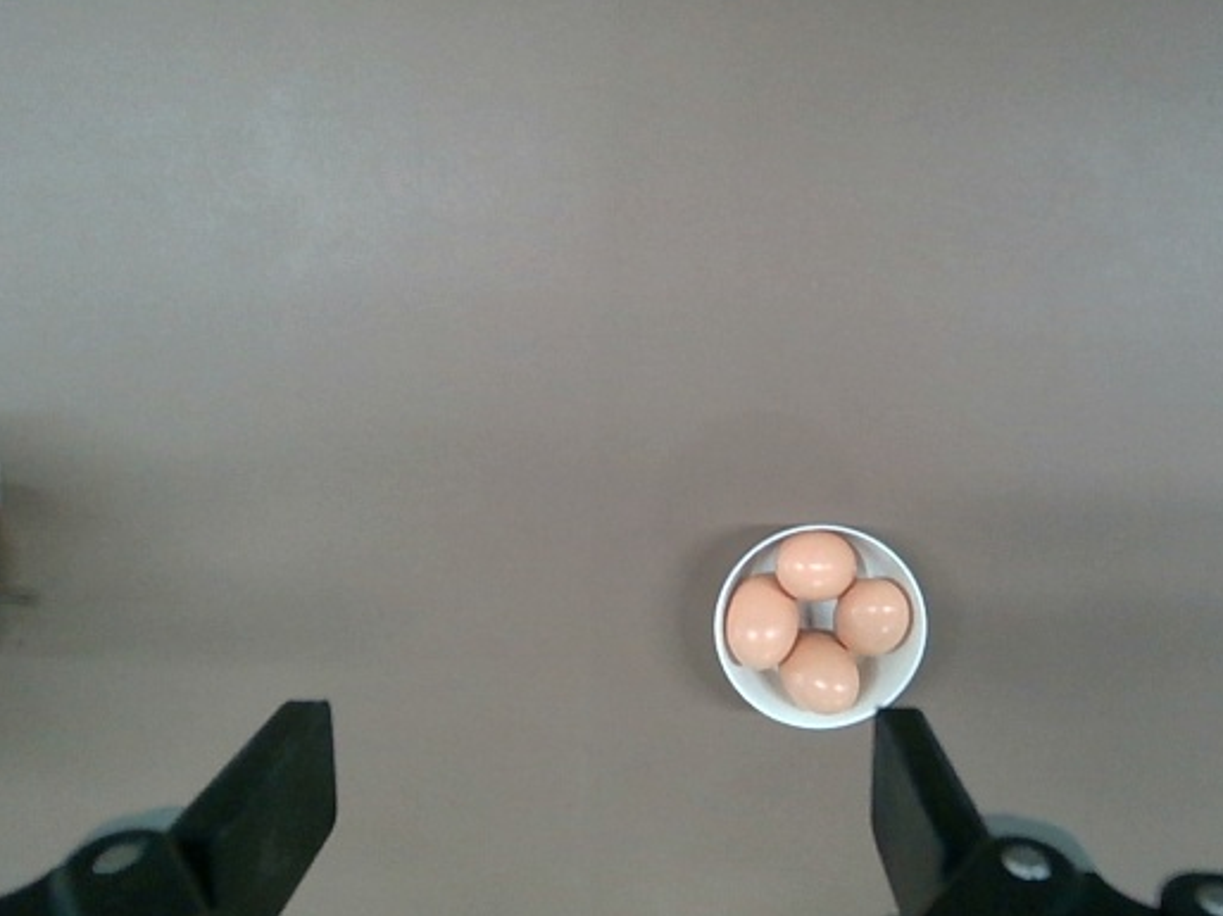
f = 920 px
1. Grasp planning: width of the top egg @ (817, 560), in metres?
Somewhere near 0.044 metres.
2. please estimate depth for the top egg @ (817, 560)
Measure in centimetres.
I'd estimate 51.0 centimetres.
